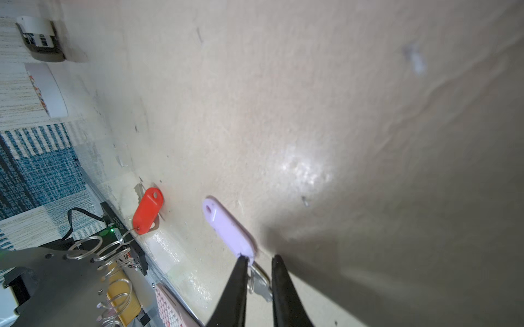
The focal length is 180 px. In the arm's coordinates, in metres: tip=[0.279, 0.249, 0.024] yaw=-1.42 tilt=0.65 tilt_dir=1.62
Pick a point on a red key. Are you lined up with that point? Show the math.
Red key: pixel (151, 202)
Going straight down, the gripper lands at: (271, 253)
Gap right in the picture ≈ -0.137 m
Gap up in the picture ≈ -0.023 m (measured in the arm's xy plane; from this camera angle, the point appears above the landing spot)
Picture right, in the arm's axes = (cos(yaw), sin(yaw)) = (cos(-1.42), sin(-1.42)) = (0.150, -0.989)
Picture up, in the arm's axes = (-sin(yaw), cos(yaw)) = (0.989, 0.150)
Move = gap right × picture right + gap up × picture up = -0.137 × (0.150, -0.989) + (-0.023) × (0.989, 0.150) = (-0.043, 0.132) m
New position = tip + move = (0.279, 0.249) + (-0.043, 0.132) = (0.236, 0.381) m
Length of the move = √((-0.043)² + 0.132²) = 0.139 m
Lined up (within 0.02 m)? 0.139 ≥ 0.02, so no
